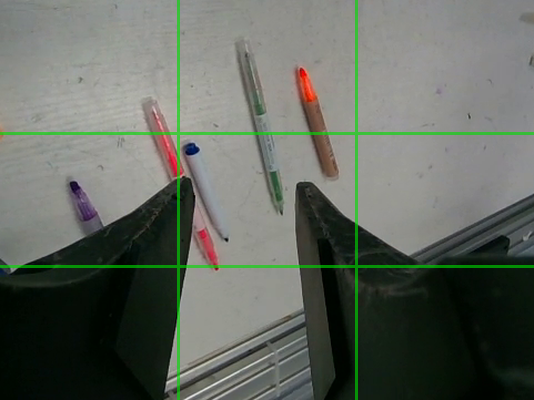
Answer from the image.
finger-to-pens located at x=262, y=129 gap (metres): 0.17
